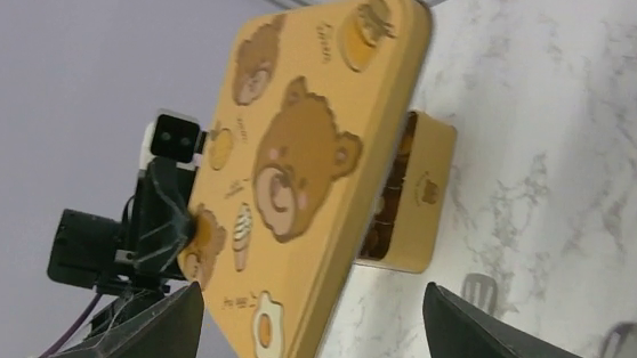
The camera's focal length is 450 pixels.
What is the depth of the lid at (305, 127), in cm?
21.8
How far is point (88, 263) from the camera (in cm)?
41.3
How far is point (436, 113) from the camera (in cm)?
56.2
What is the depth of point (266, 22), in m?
0.266
